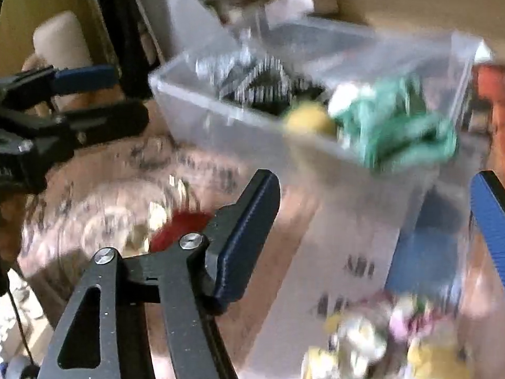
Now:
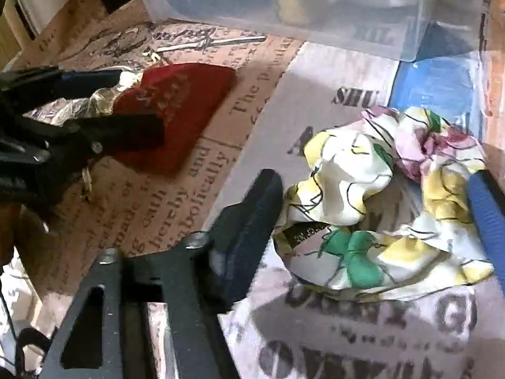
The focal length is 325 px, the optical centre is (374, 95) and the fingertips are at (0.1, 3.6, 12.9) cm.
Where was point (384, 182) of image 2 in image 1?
[381, 352]
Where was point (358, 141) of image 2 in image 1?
[363, 324]
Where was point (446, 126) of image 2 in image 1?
[428, 309]
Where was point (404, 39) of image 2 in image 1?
[406, 208]
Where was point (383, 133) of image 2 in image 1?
[381, 316]
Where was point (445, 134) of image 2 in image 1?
[427, 317]
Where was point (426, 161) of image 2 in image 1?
[410, 337]
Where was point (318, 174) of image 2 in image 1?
[335, 350]
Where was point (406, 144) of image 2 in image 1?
[397, 326]
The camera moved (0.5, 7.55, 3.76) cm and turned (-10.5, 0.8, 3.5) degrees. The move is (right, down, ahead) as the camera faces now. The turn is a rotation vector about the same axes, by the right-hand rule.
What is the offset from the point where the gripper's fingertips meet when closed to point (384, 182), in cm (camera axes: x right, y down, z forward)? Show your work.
Same point in image 1: (381, 352)
Lens distortion: too large to triangulate
Estimated depth ~ 11.0 cm
Right of the camera = (x - centre x) * depth / focal length = (384 - 374) * 11.0 / 325 = 0.3 cm
Down from the camera = (y - centre y) * depth / focal length = (182 - 95) * 11.0 / 325 = 2.9 cm
From the fingertips = (right, down, depth) - fingertips = (0.3, 2.9, 11.0) - (0.1, 3.6, 12.9) = (0.2, -0.7, -1.9) cm
Between the fingers? maybe
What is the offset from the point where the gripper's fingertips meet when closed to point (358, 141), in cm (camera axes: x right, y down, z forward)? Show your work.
Same point in image 1: (363, 324)
Lens distortion: too large to triangulate
Estimated depth ~ 12.1 cm
Right of the camera = (x - centre x) * depth / focal length = (358 - 374) * 12.1 / 325 = -0.6 cm
Down from the camera = (y - centre y) * depth / focal length = (141 - 95) * 12.1 / 325 = 1.7 cm
From the fingertips = (right, down, depth) - fingertips = (-0.6, 1.7, 12.1) - (0.1, 3.6, 12.9) = (-0.7, -1.9, -0.8) cm
Between the fingers? no
